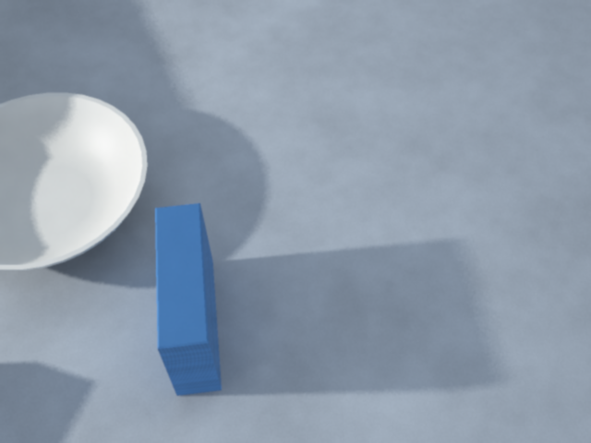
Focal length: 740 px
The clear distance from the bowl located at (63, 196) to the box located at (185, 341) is 26mm.
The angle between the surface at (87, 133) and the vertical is 46 deg.
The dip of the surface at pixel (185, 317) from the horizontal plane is 0 deg.
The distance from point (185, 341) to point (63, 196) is 163mm.
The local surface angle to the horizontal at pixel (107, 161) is 34 deg.
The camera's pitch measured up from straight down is 34 deg.
